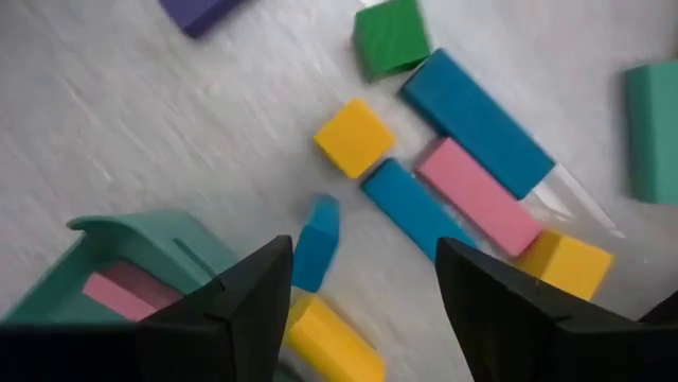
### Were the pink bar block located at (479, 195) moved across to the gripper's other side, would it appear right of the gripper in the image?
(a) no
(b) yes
a

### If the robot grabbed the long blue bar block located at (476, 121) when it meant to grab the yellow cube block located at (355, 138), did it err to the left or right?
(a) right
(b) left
a

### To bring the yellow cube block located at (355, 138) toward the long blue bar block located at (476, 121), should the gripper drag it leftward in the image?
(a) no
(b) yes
a

